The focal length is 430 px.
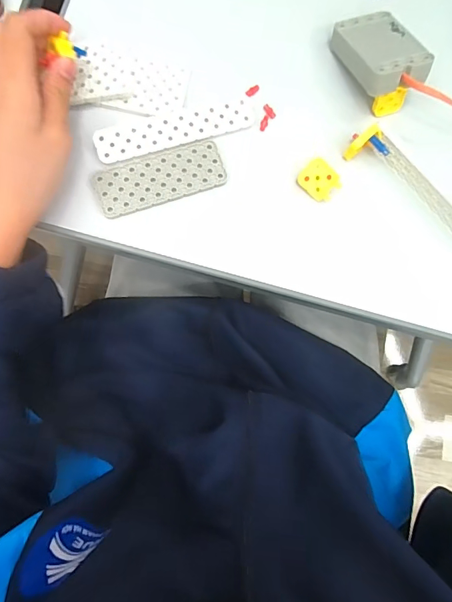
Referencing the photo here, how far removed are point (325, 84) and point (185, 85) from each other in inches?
4.55

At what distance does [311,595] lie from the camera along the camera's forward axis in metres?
0.226

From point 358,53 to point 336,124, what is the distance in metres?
0.053

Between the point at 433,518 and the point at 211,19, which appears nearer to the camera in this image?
the point at 211,19

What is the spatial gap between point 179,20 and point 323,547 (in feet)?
1.333

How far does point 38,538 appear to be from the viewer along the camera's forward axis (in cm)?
24.9

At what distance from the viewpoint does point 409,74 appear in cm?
32.0

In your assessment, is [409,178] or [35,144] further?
[409,178]

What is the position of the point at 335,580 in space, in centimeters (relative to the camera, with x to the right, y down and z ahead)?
(6.0, 15.3, 23.3)

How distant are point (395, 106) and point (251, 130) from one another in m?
0.121

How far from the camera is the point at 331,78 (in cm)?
35.2

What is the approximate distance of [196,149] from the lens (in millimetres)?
333

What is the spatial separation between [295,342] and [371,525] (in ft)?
0.671

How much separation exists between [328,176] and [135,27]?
0.649 feet

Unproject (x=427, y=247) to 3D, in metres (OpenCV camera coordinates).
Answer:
(0.168, -0.045, 0.355)

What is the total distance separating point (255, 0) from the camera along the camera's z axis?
1.208 ft

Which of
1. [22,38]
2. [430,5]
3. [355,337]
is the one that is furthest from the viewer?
[355,337]

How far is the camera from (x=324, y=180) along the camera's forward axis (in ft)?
1.098

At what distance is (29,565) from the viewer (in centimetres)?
23.9

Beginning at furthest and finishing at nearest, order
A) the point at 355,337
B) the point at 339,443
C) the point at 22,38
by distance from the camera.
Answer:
1. the point at 355,337
2. the point at 339,443
3. the point at 22,38

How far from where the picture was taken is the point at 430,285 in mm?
358

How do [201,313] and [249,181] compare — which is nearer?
[249,181]

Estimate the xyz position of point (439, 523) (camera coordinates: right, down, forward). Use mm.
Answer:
(192, 200, 383)
